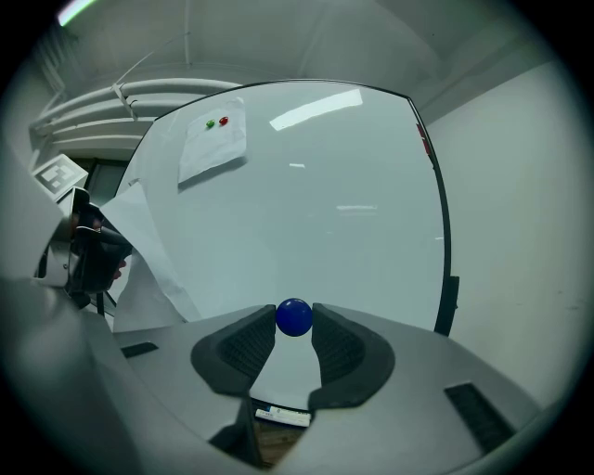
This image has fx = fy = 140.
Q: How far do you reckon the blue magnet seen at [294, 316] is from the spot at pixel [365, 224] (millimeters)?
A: 193
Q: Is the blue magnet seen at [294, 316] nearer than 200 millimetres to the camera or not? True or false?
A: true
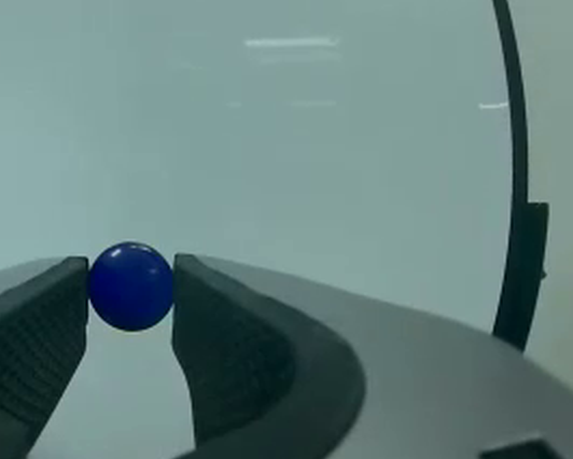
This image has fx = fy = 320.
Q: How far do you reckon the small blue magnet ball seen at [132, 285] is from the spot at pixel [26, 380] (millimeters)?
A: 45
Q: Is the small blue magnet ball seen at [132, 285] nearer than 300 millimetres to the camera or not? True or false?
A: true
